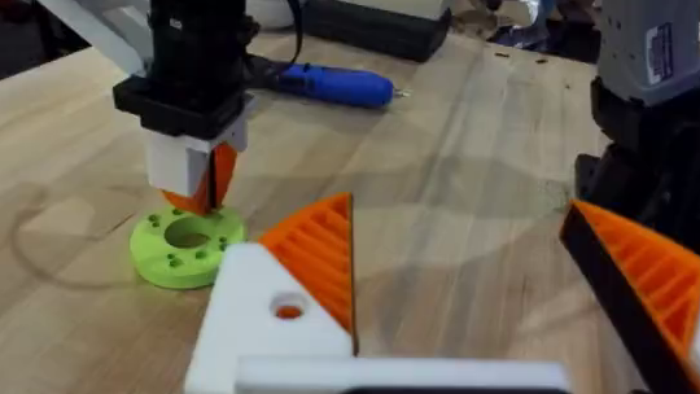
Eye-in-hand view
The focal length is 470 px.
[INFO] estimated depth of the spot at pixel (x=161, y=161): 319 millimeters
[INFO] depth at the spot at pixel (x=197, y=230): 395 millimeters
[INFO] additional distance the spot at pixel (x=136, y=138) beyond the spot at pixel (x=256, y=376): 411 millimeters
[INFO] the spot at pixel (x=258, y=217) z distance from camera: 429 millimeters
[INFO] lens-to-spot at pixel (x=17, y=21) distance: 3089 millimeters
[INFO] the spot at pixel (x=209, y=217) z distance from camera: 391 millimeters
